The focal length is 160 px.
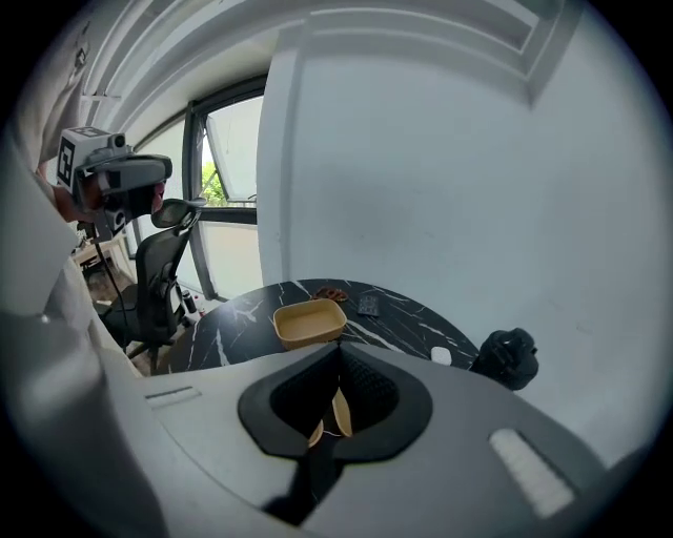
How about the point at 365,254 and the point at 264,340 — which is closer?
the point at 264,340

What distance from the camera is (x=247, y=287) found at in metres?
1.193

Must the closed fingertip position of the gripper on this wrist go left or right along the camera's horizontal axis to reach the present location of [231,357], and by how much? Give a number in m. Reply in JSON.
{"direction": "left", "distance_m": 0.226}

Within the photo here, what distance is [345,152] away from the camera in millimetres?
461

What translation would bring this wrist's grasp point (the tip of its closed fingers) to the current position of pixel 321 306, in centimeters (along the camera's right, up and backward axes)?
(-4.1, -6.4, -33.8)

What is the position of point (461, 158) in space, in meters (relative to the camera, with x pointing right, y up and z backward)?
(0.399, 0.349, -0.380)

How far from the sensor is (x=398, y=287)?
1.965ft

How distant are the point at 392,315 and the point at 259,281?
3.342 ft

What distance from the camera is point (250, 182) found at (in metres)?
1.068

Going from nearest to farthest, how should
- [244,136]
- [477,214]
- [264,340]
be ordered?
[264,340] < [477,214] < [244,136]

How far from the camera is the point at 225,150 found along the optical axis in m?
0.937

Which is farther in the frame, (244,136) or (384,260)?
(244,136)

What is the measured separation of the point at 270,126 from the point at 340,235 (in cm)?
47.2

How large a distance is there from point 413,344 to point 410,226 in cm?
37.4

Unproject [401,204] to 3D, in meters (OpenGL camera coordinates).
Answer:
(0.211, 0.206, -0.494)

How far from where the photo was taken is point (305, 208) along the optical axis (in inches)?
22.29

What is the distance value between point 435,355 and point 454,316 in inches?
14.00

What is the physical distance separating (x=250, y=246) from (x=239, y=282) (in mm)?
385

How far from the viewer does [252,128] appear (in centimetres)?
81.1

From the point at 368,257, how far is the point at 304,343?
382mm

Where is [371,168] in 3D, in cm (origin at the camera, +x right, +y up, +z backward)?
(11.0, 31.8, -46.9)

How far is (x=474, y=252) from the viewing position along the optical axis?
479 millimetres

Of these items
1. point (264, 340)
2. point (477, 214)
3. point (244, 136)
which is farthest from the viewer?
point (244, 136)

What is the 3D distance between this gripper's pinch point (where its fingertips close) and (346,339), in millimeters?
297

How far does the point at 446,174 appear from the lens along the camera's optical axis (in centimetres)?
41.8

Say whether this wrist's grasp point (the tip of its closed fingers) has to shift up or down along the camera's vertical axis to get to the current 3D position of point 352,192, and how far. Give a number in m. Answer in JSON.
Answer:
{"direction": "up", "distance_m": 0.302}
